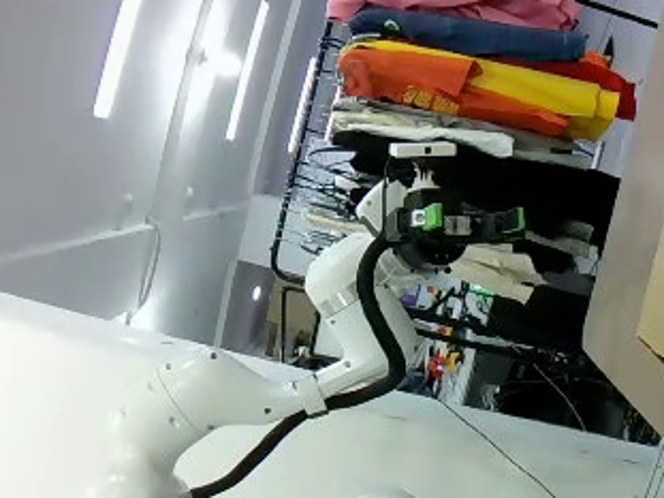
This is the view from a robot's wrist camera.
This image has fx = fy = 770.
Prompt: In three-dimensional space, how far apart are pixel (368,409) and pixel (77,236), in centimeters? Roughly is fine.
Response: roughly 213 cm

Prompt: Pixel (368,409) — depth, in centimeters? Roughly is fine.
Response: That's 196 cm.

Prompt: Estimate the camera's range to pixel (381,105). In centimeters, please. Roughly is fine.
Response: Somewhere near 213 cm.

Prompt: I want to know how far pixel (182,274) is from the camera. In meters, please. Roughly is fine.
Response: I'd estimate 5.46 m.

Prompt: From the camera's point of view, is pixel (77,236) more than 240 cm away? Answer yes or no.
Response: yes

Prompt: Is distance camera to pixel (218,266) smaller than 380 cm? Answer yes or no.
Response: no

